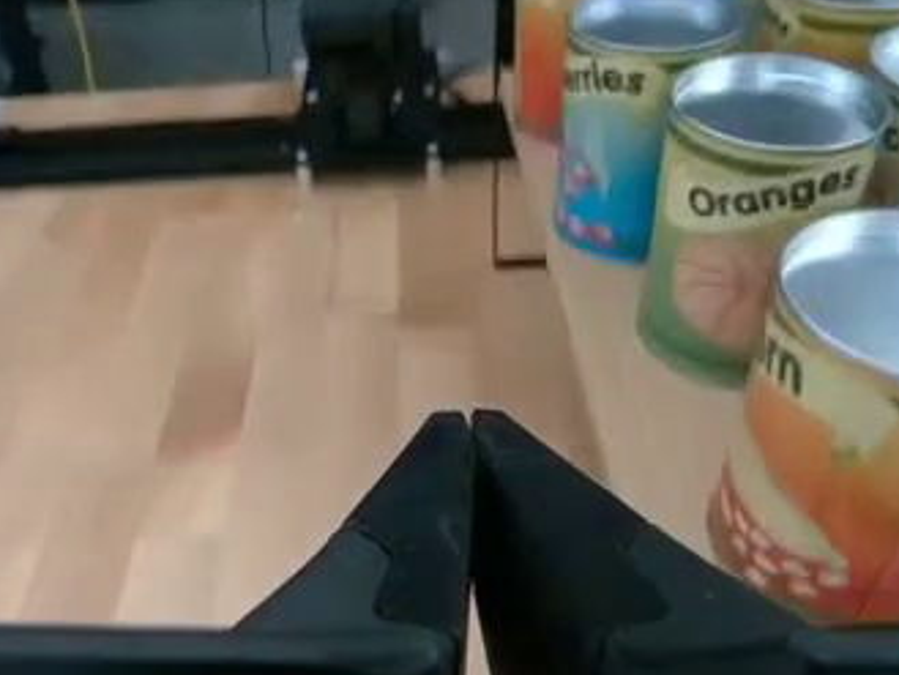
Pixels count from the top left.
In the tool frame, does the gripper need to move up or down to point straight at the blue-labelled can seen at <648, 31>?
up

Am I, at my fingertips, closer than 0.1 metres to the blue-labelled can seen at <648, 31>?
no

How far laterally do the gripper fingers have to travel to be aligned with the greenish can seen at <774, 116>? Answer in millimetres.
115 to the right

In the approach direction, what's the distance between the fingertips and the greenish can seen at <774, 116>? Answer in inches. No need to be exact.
7

